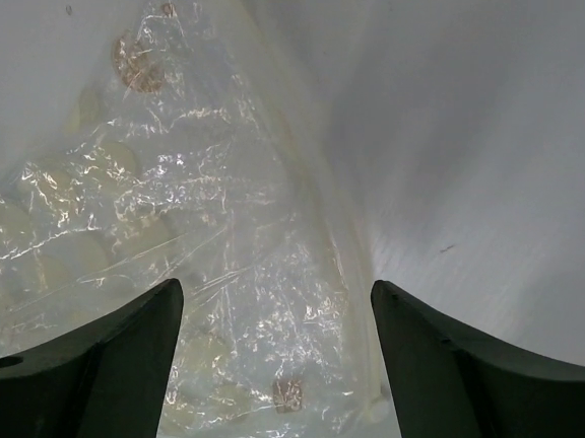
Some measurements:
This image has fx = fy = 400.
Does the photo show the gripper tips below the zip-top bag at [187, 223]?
Yes
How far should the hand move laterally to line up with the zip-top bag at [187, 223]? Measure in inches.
Left by 2.1 inches
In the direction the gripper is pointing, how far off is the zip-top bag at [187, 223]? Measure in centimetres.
6.9 centimetres
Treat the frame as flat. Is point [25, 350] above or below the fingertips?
Below
